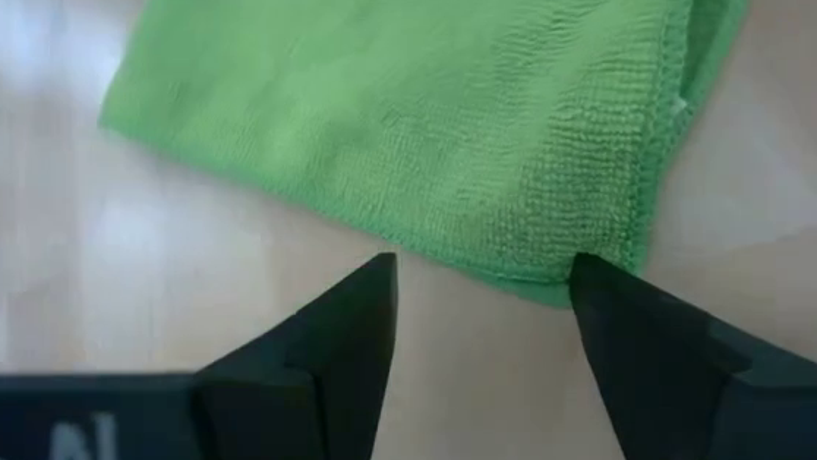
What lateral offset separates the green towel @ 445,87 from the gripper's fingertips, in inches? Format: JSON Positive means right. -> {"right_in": -0.4}
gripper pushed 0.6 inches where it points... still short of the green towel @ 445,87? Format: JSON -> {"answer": true}
